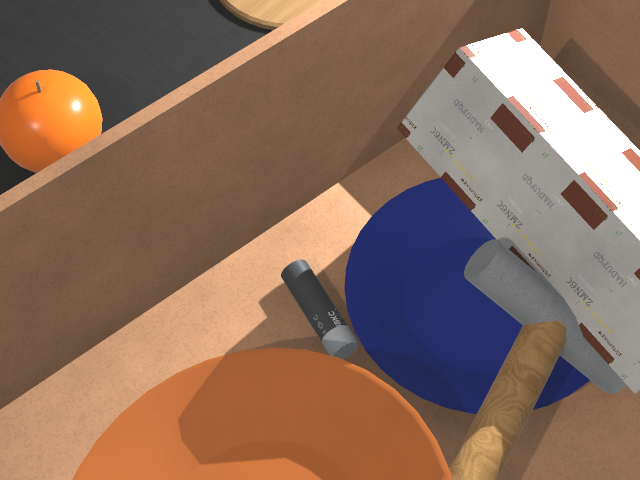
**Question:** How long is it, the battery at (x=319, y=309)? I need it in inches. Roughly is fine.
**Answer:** 3 inches

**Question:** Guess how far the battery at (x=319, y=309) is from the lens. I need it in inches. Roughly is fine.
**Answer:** 29 inches

